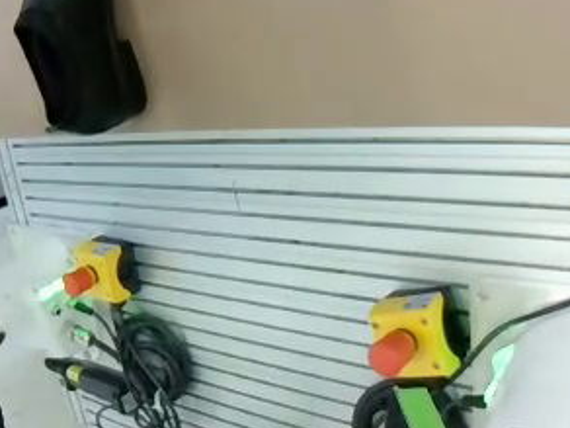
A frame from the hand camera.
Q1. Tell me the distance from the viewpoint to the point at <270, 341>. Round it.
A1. 91 centimeters

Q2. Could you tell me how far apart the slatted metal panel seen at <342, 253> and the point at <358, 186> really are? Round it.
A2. 9 centimeters

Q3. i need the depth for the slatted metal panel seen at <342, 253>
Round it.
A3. 79 centimeters

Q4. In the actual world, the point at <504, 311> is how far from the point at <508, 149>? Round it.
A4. 16 centimeters

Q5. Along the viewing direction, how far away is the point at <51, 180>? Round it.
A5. 107 centimeters

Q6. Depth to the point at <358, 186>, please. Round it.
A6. 74 centimeters

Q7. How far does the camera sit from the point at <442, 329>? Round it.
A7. 68 centimeters

